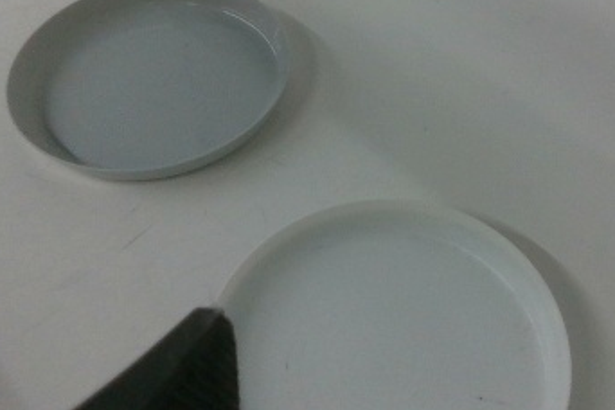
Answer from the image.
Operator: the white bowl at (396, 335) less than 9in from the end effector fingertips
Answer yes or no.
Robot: no
